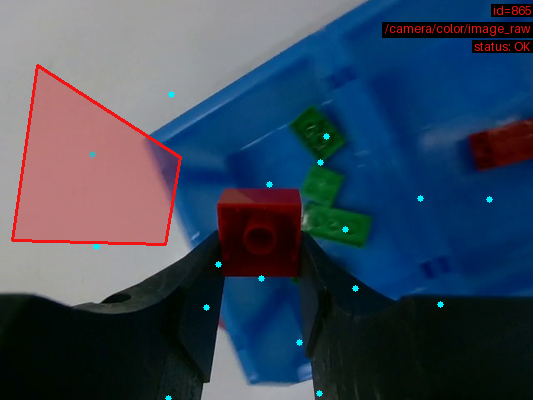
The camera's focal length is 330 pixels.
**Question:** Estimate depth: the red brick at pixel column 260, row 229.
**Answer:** Close to 13.1 cm.

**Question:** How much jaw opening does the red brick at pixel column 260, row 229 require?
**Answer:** 3.3 cm

